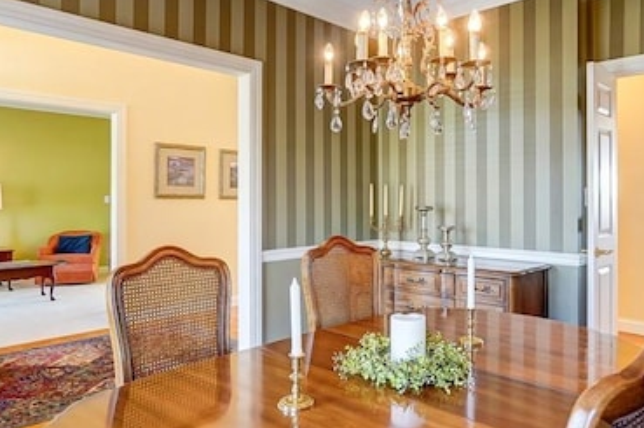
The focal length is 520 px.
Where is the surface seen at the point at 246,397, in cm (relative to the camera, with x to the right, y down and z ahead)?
(-20, 50, 144)

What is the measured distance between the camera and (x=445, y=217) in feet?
12.9

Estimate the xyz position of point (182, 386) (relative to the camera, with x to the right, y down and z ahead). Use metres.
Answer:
(-0.40, 0.50, 1.54)

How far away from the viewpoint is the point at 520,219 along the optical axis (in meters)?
3.49

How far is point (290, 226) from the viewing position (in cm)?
383

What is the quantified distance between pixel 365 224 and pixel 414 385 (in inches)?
116

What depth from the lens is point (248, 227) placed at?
357 centimetres

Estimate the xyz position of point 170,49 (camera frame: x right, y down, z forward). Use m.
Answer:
(-0.88, -0.97, 3.10)

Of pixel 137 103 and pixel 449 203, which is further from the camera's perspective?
pixel 137 103

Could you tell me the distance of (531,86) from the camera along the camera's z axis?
343cm

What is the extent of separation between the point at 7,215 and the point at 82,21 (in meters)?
6.77

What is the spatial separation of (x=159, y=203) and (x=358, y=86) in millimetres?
5115

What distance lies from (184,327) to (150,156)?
4.93 m

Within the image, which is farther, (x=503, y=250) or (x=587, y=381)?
(x=503, y=250)

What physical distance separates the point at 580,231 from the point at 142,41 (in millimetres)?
2906

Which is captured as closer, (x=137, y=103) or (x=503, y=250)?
(x=503, y=250)

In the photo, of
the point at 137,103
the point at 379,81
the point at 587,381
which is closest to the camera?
the point at 587,381

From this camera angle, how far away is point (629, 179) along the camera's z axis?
4.88 meters

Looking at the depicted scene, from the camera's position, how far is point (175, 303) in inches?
76.2

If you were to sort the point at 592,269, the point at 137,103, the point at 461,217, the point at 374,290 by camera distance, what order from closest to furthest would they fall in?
1. the point at 374,290
2. the point at 592,269
3. the point at 461,217
4. the point at 137,103

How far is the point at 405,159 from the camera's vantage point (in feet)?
13.9

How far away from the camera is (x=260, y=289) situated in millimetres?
3601

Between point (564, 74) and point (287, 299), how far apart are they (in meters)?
2.46
